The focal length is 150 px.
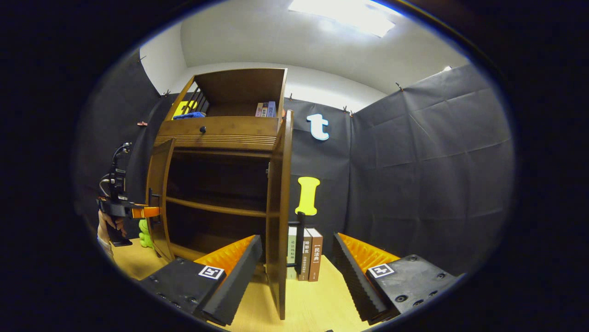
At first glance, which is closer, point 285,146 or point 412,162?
point 285,146

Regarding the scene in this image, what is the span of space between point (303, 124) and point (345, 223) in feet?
3.203

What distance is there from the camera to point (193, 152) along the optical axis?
460mm

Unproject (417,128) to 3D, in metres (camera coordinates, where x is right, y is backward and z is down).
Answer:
(0.709, -0.610, -0.268)

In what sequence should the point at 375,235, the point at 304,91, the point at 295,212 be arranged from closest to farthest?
the point at 375,235, the point at 295,212, the point at 304,91

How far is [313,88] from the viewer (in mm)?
1645

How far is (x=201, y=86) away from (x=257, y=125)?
0.705m

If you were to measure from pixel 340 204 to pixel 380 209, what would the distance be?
1.125 ft

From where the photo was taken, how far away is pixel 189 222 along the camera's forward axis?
2.093ft

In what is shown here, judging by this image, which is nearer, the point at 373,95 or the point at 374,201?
the point at 374,201

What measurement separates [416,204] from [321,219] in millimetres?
683

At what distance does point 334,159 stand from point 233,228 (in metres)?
0.905

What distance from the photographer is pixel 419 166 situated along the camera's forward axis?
0.588m

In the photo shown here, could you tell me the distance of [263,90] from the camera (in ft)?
2.653

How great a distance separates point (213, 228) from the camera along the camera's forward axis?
2.167 ft

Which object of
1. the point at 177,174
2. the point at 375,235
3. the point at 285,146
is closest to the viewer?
the point at 285,146

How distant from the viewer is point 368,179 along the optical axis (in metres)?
0.951

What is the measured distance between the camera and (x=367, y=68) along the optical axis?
1534 millimetres

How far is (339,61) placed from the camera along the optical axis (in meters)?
1.522

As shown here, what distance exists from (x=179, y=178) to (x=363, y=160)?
123.7 cm

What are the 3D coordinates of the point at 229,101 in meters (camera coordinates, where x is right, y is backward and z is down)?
(-0.494, -0.910, -0.576)

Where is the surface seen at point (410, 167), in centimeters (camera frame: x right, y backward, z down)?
(64.5, -64.9, -1.5)

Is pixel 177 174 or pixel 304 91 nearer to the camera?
pixel 177 174
